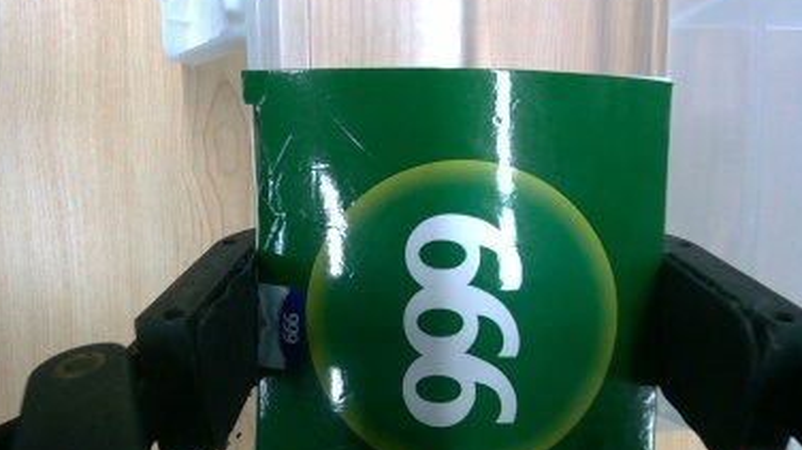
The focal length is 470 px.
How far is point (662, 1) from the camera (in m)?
0.238
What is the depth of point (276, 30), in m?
0.220
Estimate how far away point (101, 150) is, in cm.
21.7
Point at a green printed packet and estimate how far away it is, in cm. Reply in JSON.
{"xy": [461, 197], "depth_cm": 7.4}
